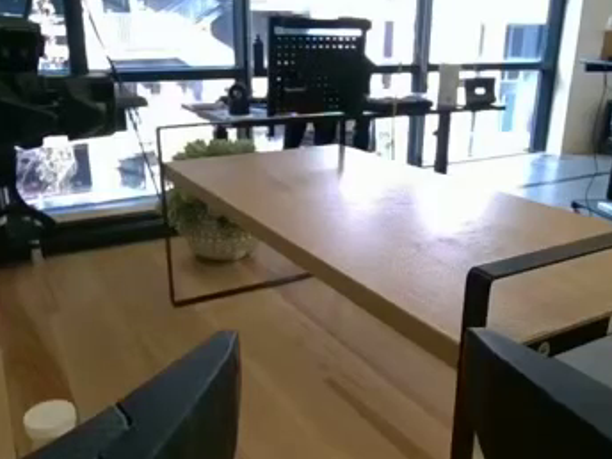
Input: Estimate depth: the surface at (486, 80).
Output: about 2.933 metres
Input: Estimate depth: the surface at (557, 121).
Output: about 4.656 metres
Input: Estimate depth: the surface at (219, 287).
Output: about 0.620 metres
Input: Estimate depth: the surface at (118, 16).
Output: about 3.463 metres
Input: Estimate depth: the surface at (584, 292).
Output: about 0.272 metres
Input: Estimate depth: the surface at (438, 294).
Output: about 0.264 metres
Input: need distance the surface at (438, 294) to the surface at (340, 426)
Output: about 0.179 metres
